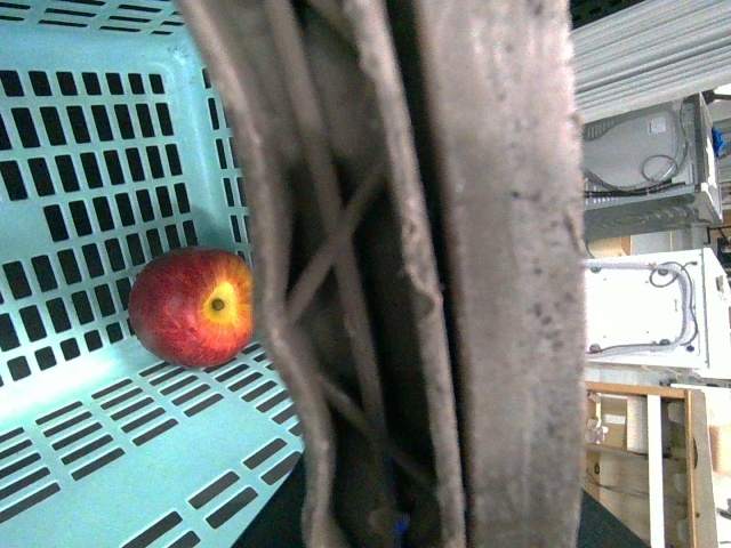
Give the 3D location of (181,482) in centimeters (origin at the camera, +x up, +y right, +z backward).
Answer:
(-9.3, -8.5, -20.8)

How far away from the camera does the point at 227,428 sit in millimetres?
241

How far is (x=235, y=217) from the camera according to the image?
322 millimetres

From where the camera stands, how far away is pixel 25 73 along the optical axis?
0.774ft

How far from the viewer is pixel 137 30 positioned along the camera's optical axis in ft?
0.840

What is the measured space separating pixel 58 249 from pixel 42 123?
0.224 ft

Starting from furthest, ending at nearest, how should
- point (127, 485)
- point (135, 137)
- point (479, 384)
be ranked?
point (135, 137) > point (127, 485) > point (479, 384)

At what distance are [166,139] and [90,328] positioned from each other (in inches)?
4.99

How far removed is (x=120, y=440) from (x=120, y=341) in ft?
0.246

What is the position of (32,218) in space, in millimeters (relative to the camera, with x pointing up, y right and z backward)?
(33, -182, -247)

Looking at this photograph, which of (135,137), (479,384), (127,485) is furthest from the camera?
(135,137)

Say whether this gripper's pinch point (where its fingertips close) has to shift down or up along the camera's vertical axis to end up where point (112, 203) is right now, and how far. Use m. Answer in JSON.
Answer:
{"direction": "up", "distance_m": 0.067}

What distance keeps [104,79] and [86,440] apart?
0.660 ft

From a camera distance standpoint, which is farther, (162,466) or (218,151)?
(218,151)

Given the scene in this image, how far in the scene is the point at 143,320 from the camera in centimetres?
26.5

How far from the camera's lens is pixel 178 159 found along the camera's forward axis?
0.297m

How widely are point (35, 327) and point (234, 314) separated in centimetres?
10.9

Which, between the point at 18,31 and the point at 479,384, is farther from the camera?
the point at 18,31

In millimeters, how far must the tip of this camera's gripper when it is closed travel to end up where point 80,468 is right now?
199

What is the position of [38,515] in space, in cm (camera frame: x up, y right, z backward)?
(-10.0, -13.9, -19.2)

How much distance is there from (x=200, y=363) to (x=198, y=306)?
40mm

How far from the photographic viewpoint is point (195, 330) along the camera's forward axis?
0.268 m

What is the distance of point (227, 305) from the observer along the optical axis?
27.8 centimetres

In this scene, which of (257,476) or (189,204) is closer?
(257,476)

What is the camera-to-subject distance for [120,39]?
0.841ft

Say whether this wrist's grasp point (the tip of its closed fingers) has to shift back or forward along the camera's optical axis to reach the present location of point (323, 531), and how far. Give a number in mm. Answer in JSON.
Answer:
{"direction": "back", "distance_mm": 49}

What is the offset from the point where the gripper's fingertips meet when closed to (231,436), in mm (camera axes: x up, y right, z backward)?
(-60, -78, -134)
